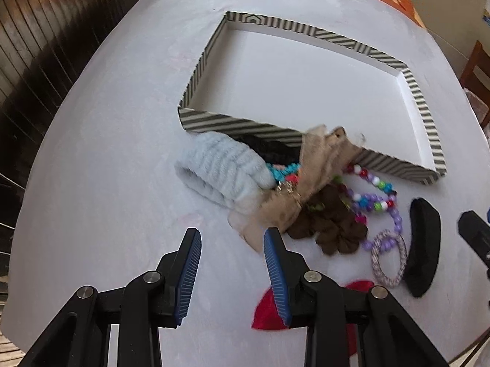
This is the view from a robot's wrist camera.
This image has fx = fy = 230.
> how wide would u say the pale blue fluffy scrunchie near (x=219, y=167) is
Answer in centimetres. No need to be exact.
About 7 cm.
